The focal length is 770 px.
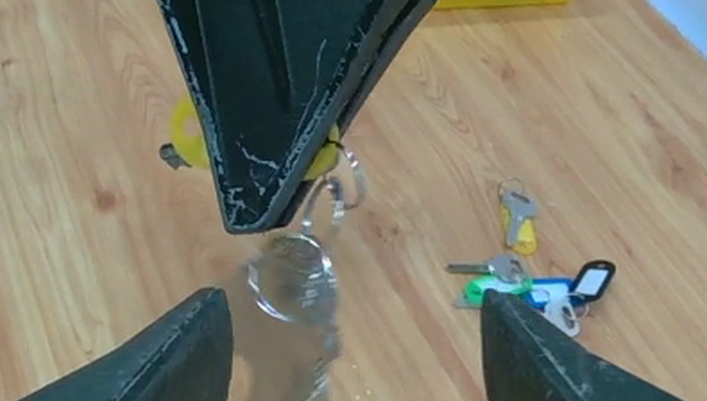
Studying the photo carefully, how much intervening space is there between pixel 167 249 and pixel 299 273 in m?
0.241

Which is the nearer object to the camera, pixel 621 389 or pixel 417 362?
pixel 621 389

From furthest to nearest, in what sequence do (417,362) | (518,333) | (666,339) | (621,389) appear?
(666,339)
(417,362)
(518,333)
(621,389)

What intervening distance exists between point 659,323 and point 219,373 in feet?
1.417

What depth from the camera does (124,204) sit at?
453 millimetres

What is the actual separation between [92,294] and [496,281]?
24.1 centimetres

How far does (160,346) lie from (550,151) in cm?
51.5

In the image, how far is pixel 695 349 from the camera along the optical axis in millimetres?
493

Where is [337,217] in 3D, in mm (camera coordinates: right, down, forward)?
(-10, 11, 490)

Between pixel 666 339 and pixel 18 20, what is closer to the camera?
pixel 666 339

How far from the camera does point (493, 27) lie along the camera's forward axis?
2.243ft

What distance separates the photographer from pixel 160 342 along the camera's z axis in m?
0.114

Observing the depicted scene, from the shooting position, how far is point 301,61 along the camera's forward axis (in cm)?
18.7

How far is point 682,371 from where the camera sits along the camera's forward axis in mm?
479

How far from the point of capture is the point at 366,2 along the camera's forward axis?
17.9 cm

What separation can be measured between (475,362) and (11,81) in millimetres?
339

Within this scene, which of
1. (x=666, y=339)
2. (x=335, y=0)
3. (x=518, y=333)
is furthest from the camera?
(x=666, y=339)

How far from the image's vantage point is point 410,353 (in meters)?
0.435

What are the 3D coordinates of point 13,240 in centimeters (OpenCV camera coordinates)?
(-18.4, 2.2, 41.8)

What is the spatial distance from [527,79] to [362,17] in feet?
1.624

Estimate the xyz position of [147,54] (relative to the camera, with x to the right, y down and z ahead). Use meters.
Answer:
(-0.145, -0.103, 0.545)

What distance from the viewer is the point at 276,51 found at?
0.187 metres

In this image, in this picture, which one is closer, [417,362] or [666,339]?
[417,362]
